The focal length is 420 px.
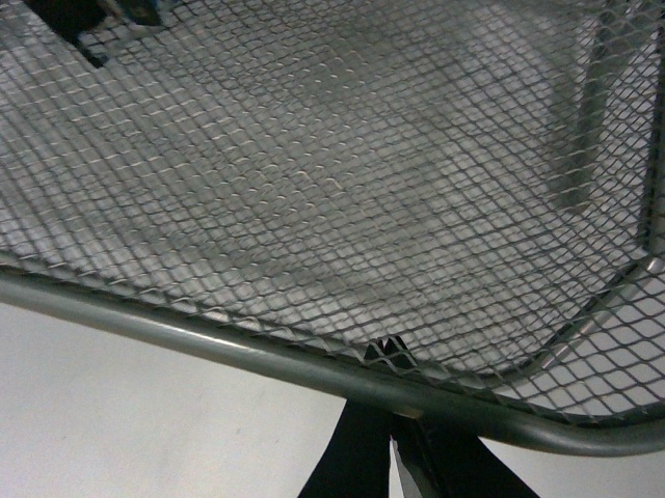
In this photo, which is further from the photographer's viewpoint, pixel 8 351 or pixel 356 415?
pixel 8 351

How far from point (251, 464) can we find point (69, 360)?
0.288 ft

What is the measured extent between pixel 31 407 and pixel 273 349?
0.500 feet

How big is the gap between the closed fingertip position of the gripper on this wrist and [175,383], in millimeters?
103

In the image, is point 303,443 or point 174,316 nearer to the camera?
point 174,316

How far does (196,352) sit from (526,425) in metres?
0.062

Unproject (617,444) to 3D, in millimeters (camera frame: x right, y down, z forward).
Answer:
(51, 34, 74)

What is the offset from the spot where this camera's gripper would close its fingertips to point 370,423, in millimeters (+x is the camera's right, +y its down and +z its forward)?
(-1, 7, -30)

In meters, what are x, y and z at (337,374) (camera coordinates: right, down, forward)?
(0.001, 0.022, 0.076)

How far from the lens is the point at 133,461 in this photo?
16.3cm

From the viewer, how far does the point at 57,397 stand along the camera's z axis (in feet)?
0.553

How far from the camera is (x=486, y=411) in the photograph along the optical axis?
0.074 metres

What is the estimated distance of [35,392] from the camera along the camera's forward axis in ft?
0.555

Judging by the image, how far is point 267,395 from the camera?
16.5 centimetres

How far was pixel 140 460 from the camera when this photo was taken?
16.3cm

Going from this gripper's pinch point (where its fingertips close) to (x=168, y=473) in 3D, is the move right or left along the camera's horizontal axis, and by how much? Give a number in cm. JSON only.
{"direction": "left", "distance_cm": 7.2}

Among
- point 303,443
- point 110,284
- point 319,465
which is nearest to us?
point 319,465

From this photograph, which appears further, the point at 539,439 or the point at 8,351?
the point at 8,351

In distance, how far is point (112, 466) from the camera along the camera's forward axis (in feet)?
0.534

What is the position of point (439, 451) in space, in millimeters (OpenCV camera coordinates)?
(17, 31, 65)

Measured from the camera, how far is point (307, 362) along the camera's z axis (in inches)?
2.99

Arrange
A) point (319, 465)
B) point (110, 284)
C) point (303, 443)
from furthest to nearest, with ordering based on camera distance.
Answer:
point (303, 443) → point (110, 284) → point (319, 465)

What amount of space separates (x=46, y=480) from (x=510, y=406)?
181 millimetres

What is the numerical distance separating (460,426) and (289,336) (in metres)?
0.039

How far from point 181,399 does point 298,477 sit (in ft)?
0.183

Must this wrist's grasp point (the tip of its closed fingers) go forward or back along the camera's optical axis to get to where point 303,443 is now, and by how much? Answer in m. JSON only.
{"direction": "forward", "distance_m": 0.061}

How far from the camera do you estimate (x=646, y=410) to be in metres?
0.080
